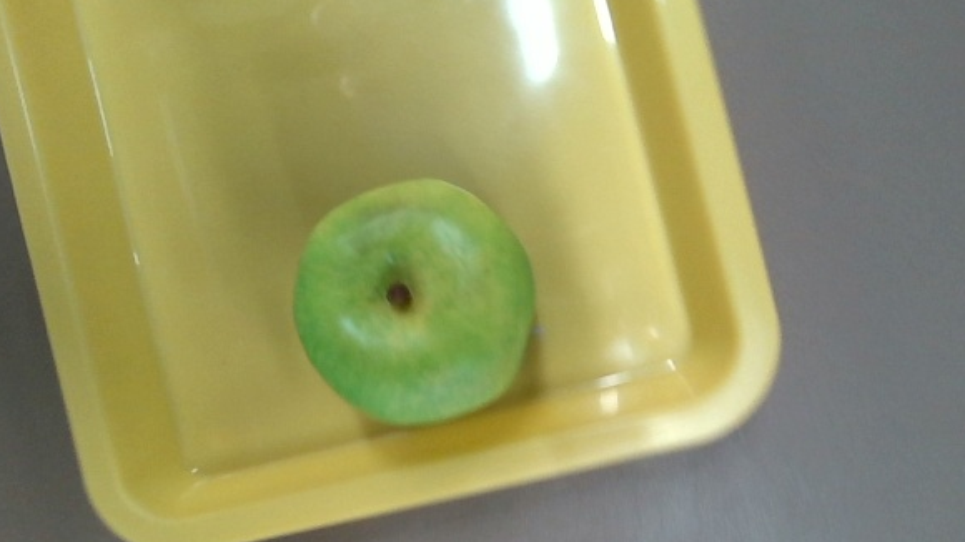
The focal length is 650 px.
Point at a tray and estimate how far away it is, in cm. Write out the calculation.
Location: (686, 268)
Edge pixels: (30, 254), (723, 102)
Apparent span = √((723 - 30)² + (254 - 102)²) = 709 px
Physical span ≈ 25.7 cm
Depth = focal length · physical span / apparent span = 650 · 25.7 / 709 = 23.6 cm
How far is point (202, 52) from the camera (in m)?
0.260
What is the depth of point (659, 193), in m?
0.247
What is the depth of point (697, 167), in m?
0.229
